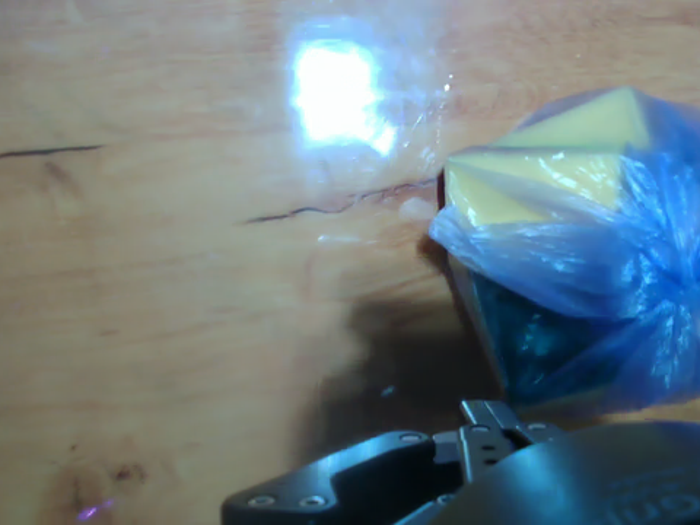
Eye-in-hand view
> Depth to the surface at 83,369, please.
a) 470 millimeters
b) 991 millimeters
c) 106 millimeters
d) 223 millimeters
a
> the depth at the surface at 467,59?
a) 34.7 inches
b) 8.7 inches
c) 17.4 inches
c
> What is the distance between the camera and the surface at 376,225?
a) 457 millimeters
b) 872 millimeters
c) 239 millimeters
a
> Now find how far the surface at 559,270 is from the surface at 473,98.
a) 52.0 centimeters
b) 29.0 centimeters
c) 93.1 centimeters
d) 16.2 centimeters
d
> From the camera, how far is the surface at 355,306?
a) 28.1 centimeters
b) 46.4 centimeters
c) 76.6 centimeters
b
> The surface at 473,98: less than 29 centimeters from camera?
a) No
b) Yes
a
